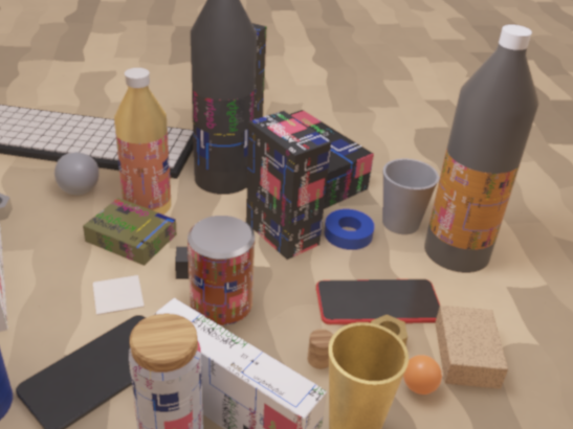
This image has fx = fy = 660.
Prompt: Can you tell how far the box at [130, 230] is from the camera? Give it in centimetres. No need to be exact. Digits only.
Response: 85

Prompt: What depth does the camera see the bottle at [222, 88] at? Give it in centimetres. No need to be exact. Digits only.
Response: 87

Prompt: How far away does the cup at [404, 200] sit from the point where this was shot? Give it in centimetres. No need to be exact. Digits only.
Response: 88

